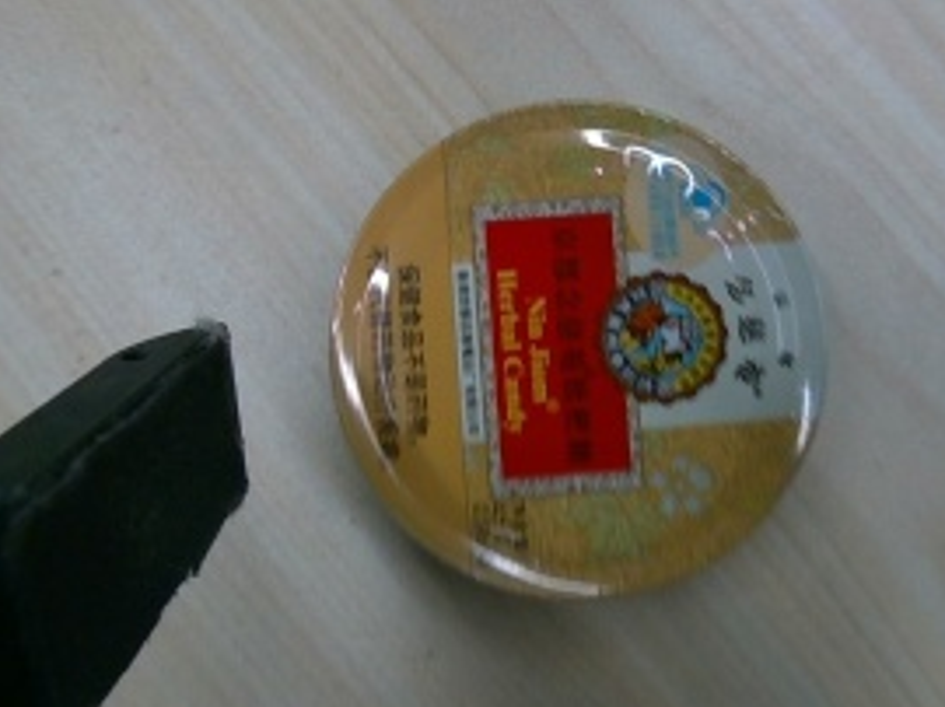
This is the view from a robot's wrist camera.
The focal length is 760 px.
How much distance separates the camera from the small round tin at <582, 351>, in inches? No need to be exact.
The camera is 4 in from the small round tin at <582, 351>.

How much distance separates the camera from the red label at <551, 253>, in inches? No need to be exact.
The camera is 4 in from the red label at <551, 253>.

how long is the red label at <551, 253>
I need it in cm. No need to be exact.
Probably 4 cm.

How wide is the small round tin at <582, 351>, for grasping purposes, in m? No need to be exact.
I'd put it at 0.07 m.

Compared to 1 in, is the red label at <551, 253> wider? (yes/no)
no

